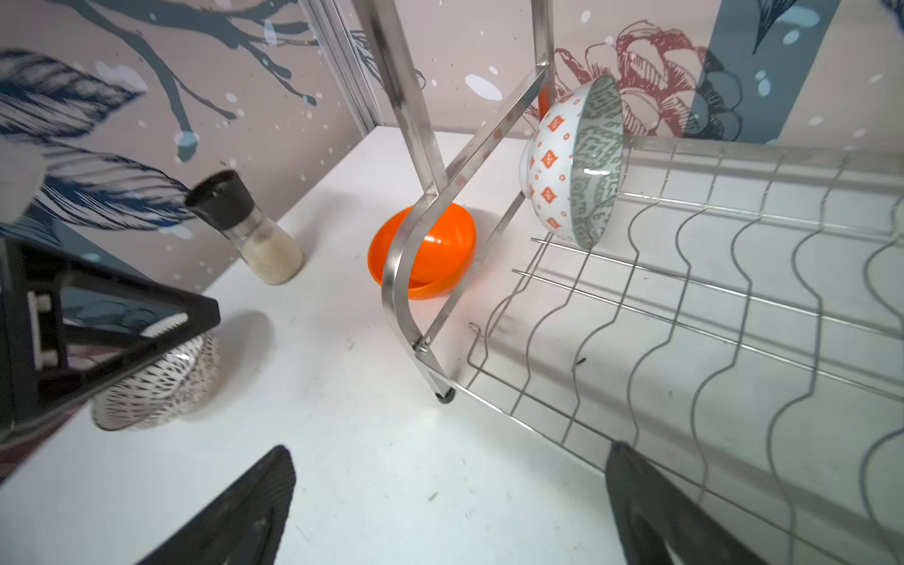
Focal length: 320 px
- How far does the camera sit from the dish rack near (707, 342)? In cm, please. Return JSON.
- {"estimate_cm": 24.5}
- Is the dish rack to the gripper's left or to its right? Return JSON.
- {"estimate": "right"}
